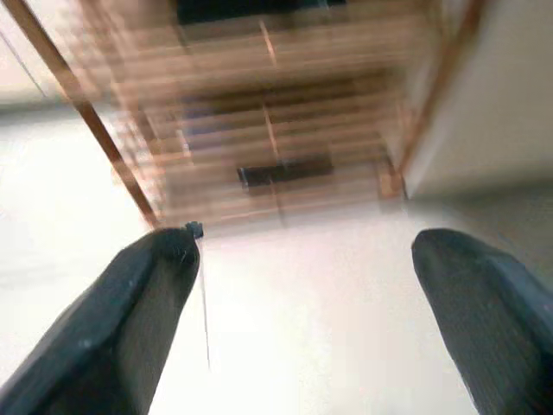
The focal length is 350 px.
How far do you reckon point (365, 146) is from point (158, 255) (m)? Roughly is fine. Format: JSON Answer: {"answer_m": 0.83}
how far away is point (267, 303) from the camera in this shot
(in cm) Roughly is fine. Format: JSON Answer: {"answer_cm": 75}
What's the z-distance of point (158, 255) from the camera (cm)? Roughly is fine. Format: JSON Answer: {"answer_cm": 8}
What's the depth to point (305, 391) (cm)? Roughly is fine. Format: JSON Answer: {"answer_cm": 66}
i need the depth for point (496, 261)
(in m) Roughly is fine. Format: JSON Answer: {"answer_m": 0.07}
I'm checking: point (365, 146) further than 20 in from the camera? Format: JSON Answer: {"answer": true}
